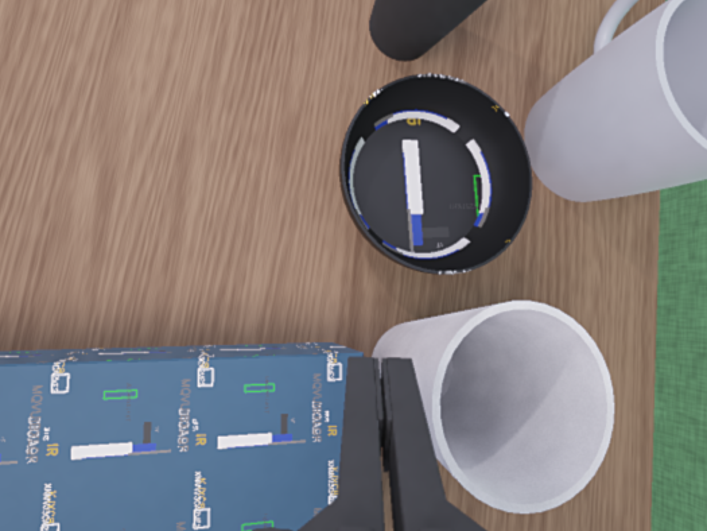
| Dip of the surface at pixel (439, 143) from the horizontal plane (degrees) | 0 |
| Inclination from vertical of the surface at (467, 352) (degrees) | 6 |
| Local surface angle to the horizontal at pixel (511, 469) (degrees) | 84 |
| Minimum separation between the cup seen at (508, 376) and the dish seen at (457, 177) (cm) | 2 |
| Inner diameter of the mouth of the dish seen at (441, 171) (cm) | 11 |
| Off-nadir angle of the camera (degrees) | 15 |
